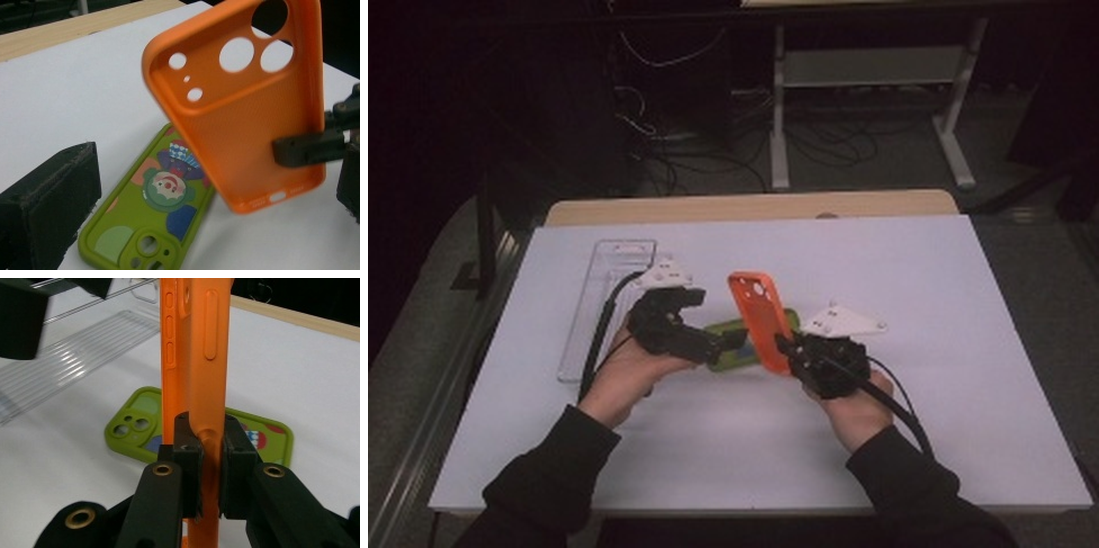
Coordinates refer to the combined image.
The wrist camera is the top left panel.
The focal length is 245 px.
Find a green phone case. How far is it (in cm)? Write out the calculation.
Position in the image: (152, 219)
Endpoints: (118, 185), (192, 242)
Size in the image = √((192 − 118)² + (242 − 185)²) = 93 px
Physical size ≈ 7.6 cm
Distance = focal length × physical size / size in the image = 245 × 7.6 / 93 = 20.0 cm
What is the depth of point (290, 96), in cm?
13.0
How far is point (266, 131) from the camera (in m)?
0.14
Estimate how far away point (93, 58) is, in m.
0.33
